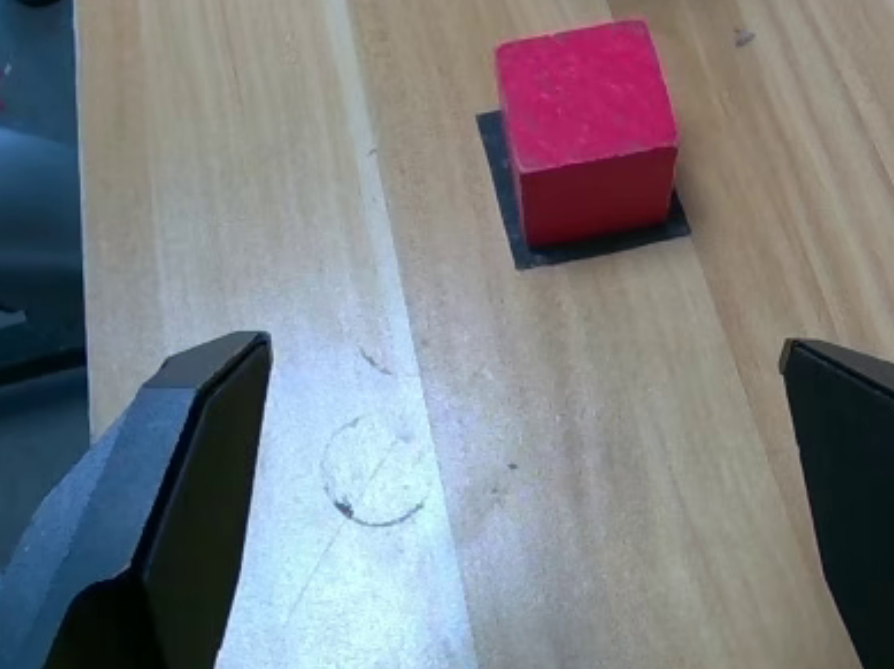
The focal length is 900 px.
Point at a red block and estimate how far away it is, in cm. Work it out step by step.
Location: (584, 95)
Edges: (572, 30), (609, 232)
Span in pixels = √((609 - 572)² + (232 - 30)²) = 205 px
Physical span ≈ 5.3 cm
Depth = focal length × physical span / span in pixels = 900 × 5.3 / 205 = 23.3 cm
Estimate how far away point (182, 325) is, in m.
0.254
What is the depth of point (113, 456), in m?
0.092
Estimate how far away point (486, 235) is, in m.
0.254
